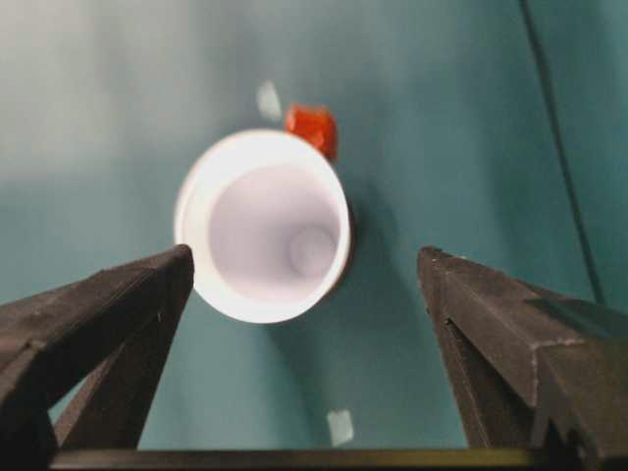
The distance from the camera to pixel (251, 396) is 13.7 inches.
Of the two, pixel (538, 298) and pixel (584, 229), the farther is pixel (584, 229).
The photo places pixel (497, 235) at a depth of 13.5 inches.
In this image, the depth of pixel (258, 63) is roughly 14.1 inches.
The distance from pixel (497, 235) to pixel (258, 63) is 6.7 inches.
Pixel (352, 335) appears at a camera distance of 13.6 inches.
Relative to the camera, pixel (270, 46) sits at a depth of 14.1 inches.
